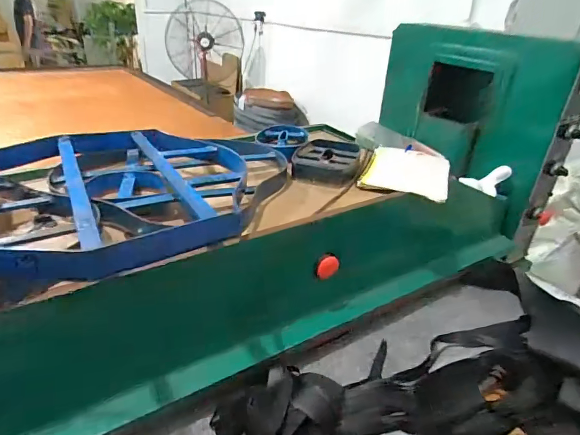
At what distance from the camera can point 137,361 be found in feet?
1.815

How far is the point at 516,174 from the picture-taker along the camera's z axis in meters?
0.875

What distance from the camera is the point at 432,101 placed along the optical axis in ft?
3.302

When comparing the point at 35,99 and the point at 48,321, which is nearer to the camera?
the point at 48,321

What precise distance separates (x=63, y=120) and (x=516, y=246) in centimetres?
211.8

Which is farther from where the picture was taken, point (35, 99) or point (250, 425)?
point (35, 99)

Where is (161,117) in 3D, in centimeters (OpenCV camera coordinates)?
(-65.0, -50.3, 202.7)

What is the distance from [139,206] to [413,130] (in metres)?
0.752

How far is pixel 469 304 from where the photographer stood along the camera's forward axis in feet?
2.562

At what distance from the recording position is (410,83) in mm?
1038

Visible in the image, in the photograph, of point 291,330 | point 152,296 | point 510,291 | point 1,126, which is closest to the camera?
point 152,296

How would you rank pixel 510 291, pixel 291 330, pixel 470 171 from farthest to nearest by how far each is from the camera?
pixel 470 171, pixel 510 291, pixel 291 330

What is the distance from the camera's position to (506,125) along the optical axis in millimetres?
877

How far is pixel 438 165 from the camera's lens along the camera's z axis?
2.566ft

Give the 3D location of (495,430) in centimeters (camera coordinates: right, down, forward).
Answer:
(29.3, 30.5, 58.2)

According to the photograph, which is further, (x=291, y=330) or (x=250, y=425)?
(x=291, y=330)

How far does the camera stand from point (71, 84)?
221.5 centimetres

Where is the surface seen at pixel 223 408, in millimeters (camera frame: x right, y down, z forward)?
(-91, 261, 545)

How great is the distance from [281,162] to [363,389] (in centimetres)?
41.1

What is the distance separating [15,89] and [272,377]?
232.4 centimetres

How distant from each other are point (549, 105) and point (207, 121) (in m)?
1.581

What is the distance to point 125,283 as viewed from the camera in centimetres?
56.5

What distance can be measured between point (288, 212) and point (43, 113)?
2056 mm
